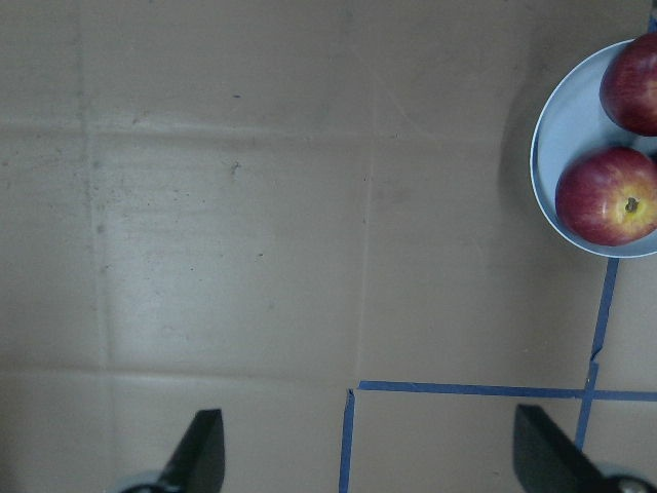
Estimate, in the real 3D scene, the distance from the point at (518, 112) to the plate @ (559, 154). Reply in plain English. Somewhere around 2.0 inches.
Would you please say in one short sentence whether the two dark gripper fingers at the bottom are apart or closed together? The gripper fingers are apart.
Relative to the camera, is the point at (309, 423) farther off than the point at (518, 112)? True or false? True.
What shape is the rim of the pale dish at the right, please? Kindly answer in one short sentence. The rim of the dish is round.
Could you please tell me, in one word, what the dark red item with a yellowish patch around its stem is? Apple
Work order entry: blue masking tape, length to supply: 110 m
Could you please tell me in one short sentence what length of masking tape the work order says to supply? The work order says to supply 110 m of masking tape.
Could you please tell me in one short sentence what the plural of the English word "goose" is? The plural of "goose" is "geese".
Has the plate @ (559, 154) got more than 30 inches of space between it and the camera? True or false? False.
